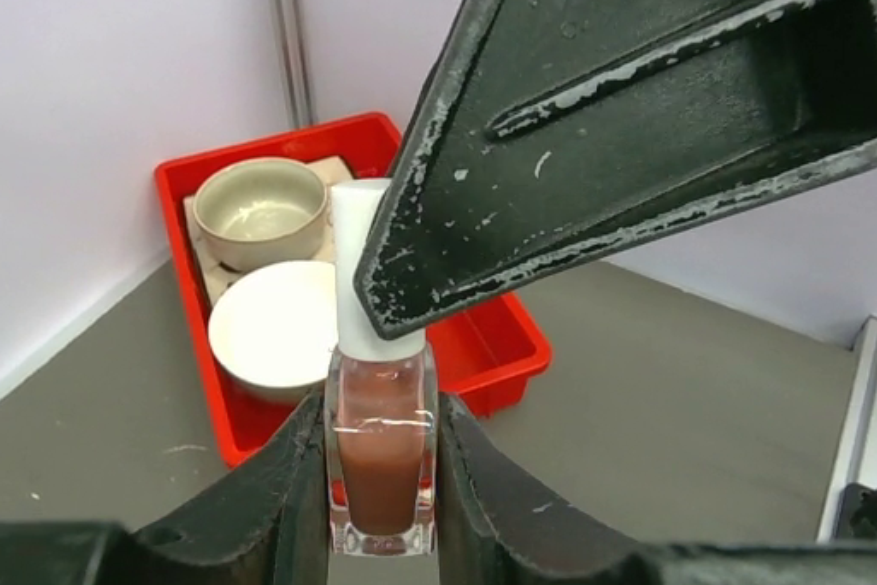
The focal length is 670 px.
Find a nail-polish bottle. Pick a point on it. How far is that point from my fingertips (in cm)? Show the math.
Where the fingertips would meet: at (384, 410), depth ~ 14.9 cm
Nail-polish bottle: at (380, 384), depth ~ 12.0 cm
Forward = object depth - fingertip depth = 12.0 - 14.9 = -2.9 cm
Right of the fingertips ~ -0.1 cm
Down from the fingertips ~ -0.8 cm
Distance = sqrt(forward**2 + right**2 + down**2) = sqrt((-2.9)**2 + (-0.1)**2 + (-0.8)**2) = 3.0 cm
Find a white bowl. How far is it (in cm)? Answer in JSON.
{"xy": [274, 322], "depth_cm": 65.3}
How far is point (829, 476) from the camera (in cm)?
57.4
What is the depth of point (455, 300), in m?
0.11
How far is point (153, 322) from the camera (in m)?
0.73
